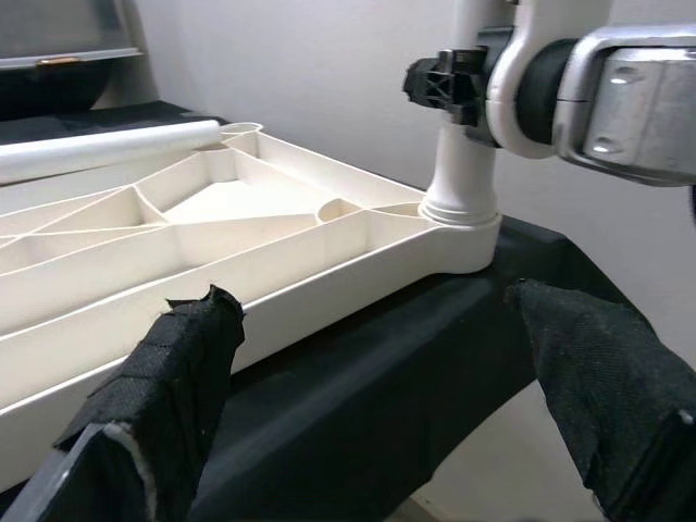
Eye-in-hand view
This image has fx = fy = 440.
how far away is the spot at pixel column 484, row 307 from the camera in this shot
a. 138 cm b. 31 cm c. 66 cm d. 288 cm
b.

How far into the scene is the spot at pixel column 249, row 444, counting from the camera?
a. 34 cm b. 14 cm c. 21 cm d. 53 cm
c.

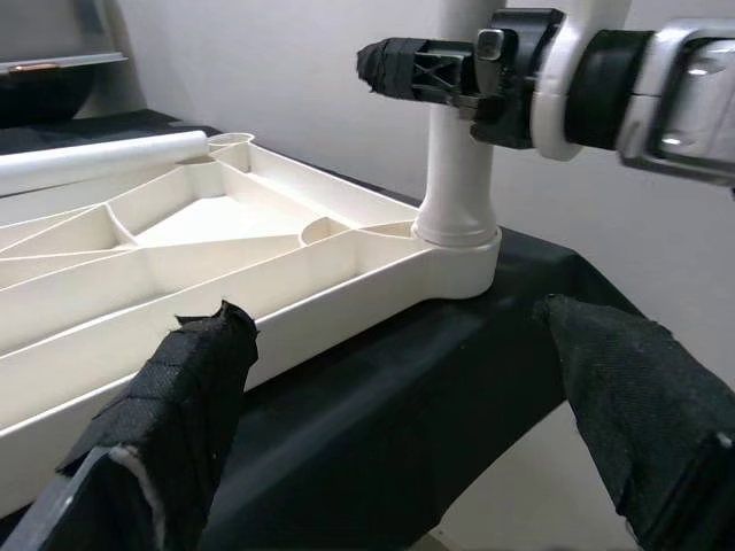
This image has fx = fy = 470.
how far away is the spot at pixel column 283, row 373 from the camera in this shot
a. 43 cm b. 122 cm c. 26 cm d. 73 cm
c.

How far into the scene is the spot at pixel column 668, row 142, counting from the camera?
a. 17 cm b. 31 cm
a.

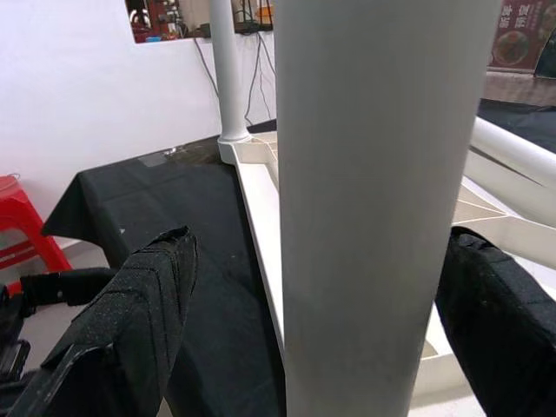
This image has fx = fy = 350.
how far away is the spot at pixel column 317, row 43 from the camera in this shot
a. 6 cm b. 3 cm c. 1 cm d. 2 cm
a.

How far into the scene is the spot at pixel column 501, row 327, counting from the camera?
a. 7 cm b. 3 cm
a.

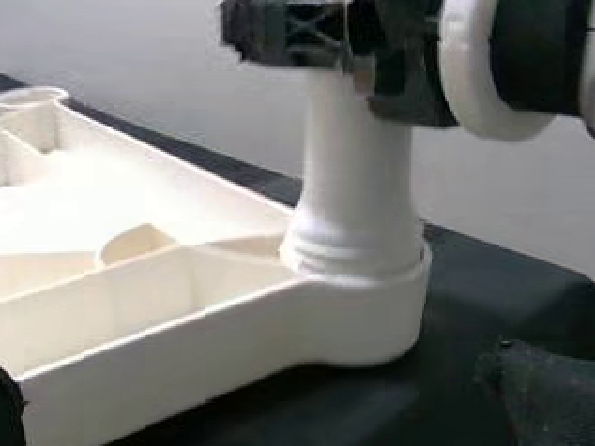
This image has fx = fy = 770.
how far away is the spot at pixel column 526, row 415 from the camera in this shot
a. 10 cm b. 15 cm
a.

How far into the scene is the spot at pixel column 348, row 265, counting from the camera?
a. 10 cm b. 31 cm c. 17 cm
b.

